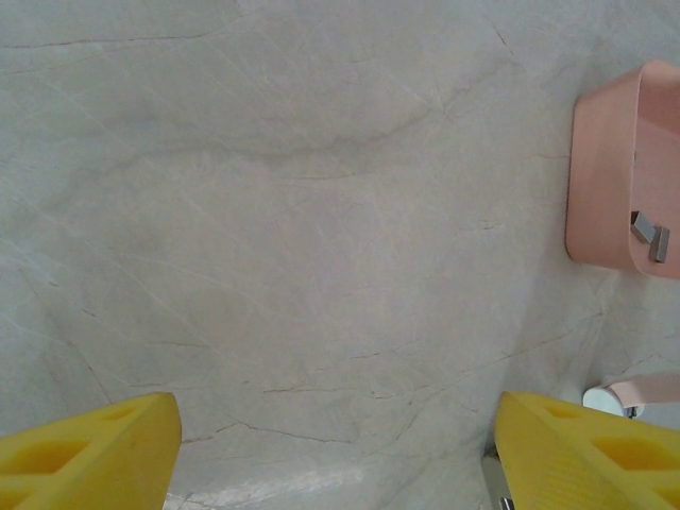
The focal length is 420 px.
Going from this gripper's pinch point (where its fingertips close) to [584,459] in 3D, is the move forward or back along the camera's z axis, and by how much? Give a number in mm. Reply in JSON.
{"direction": "back", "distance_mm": 31}

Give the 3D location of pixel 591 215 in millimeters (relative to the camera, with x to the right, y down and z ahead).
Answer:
(164, -26, 264)

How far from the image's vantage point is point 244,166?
18.1 cm

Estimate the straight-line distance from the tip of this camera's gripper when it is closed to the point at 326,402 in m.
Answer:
0.113

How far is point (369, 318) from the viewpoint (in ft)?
0.690

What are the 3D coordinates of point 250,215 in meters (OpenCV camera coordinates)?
(-0.037, -0.018, 0.183)

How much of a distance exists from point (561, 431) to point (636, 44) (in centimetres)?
36.6

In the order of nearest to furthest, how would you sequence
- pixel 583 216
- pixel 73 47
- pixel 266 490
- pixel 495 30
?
1. pixel 73 47
2. pixel 266 490
3. pixel 495 30
4. pixel 583 216

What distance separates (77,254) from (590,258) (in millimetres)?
285

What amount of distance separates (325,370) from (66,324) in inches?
4.32

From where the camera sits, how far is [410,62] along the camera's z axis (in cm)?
22.0

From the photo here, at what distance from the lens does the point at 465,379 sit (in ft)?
0.787

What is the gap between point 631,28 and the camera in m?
0.311

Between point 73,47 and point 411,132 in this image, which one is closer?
point 73,47

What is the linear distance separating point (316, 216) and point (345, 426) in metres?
0.104

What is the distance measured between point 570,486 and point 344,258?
5.76 inches

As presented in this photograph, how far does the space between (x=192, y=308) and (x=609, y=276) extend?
0.949 feet

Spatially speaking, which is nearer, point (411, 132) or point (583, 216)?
point (411, 132)

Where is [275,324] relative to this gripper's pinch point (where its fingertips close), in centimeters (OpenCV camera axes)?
(-2.7, -0.4, 9.5)

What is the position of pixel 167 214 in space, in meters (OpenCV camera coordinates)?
(-0.067, -0.017, 0.167)

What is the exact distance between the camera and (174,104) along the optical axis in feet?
0.551

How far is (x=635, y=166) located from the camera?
0.311 meters

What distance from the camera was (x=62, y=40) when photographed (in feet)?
0.494

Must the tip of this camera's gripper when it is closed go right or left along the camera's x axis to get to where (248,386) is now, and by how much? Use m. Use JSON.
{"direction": "left", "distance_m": 0.038}

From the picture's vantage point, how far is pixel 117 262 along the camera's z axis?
159mm

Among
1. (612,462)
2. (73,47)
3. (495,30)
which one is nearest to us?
(612,462)

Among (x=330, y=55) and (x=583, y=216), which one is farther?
(x=583, y=216)
